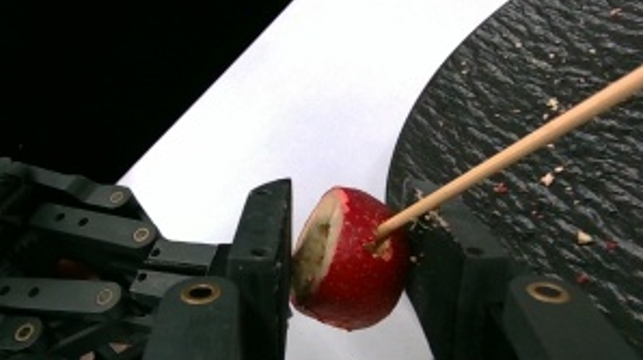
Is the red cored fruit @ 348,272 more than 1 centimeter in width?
yes
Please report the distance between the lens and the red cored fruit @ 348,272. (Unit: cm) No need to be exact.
9 centimeters
